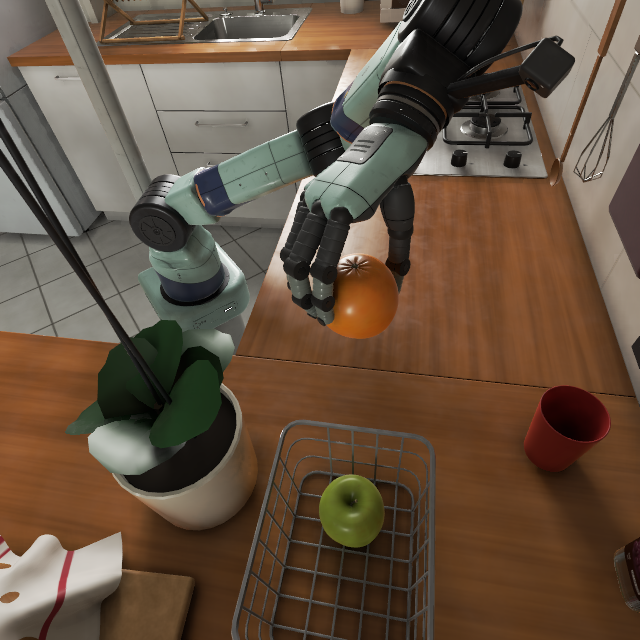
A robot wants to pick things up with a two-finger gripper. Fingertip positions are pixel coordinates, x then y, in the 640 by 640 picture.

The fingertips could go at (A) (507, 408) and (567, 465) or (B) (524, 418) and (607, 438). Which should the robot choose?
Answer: B

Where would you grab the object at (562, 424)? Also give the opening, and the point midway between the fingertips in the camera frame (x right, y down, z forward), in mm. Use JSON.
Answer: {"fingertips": [[529, 402], [604, 450]], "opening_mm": 90, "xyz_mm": [292, 126, 514]}

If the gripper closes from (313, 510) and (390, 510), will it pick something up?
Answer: Yes

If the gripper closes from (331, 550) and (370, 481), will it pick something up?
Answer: No

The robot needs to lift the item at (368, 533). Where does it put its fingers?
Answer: [[312, 513], [391, 510]]

